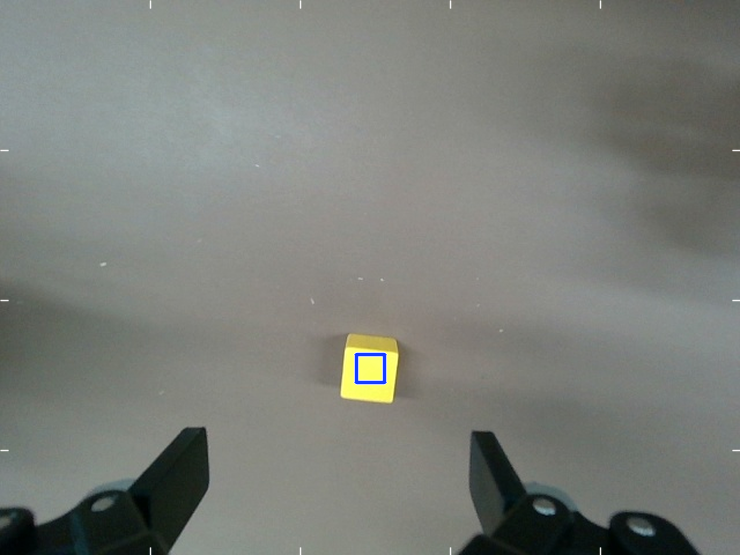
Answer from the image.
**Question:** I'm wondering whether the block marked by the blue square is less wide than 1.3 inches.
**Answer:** No.

